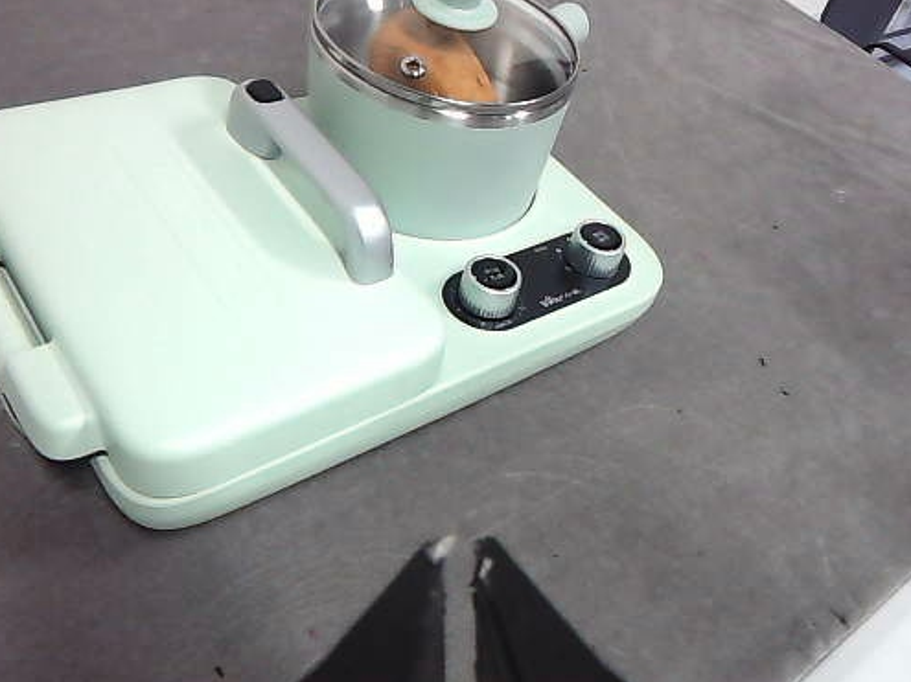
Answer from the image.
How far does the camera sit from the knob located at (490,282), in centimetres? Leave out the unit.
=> 47
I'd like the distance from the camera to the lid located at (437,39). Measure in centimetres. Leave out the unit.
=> 48
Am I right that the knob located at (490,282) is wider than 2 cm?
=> yes
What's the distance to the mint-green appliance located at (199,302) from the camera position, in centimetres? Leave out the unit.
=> 39
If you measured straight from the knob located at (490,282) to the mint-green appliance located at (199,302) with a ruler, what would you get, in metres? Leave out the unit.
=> 0.16
